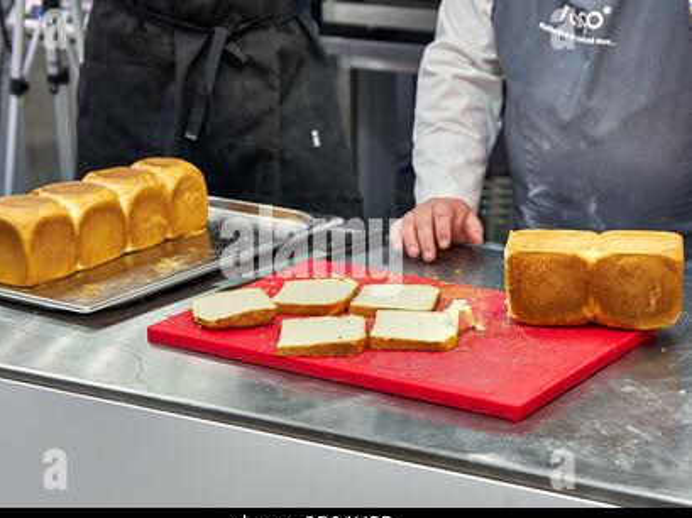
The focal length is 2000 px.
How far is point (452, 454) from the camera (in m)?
1.976
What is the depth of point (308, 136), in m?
3.276
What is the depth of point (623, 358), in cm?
220.5
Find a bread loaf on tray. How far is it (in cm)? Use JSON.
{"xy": [88, 222], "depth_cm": 250.3}
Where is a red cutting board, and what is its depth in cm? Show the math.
Location: (432, 376)
Opposite edges: (148, 332), (642, 342)
Apparent size = sqrt((642 - 148)^2 + (342 - 332)^2) = 494 px
Actual size: about 53.0 cm
Distance from the camera = focal length * actual size / apparent size = 2000 * 53.0 / 494 = 214.6 cm
